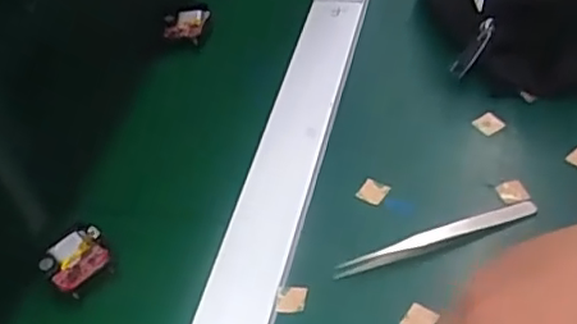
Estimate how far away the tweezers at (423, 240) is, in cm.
39.6
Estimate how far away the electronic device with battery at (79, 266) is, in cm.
40.2
